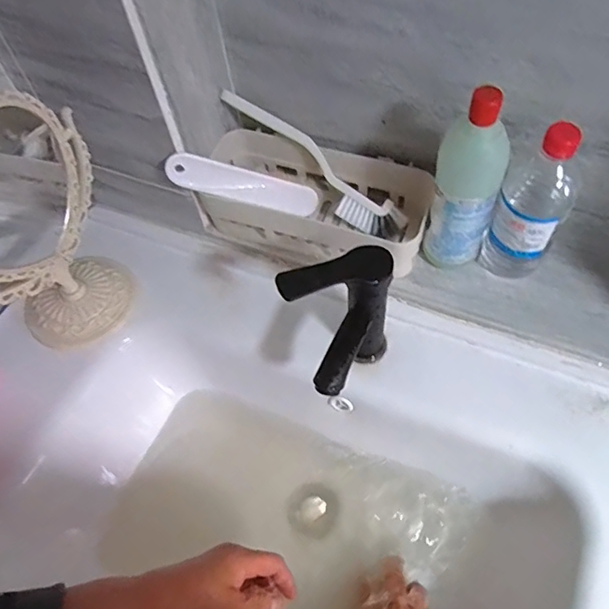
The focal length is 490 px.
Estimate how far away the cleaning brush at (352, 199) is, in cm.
58.0
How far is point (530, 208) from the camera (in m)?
0.462
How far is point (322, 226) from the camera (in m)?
0.542
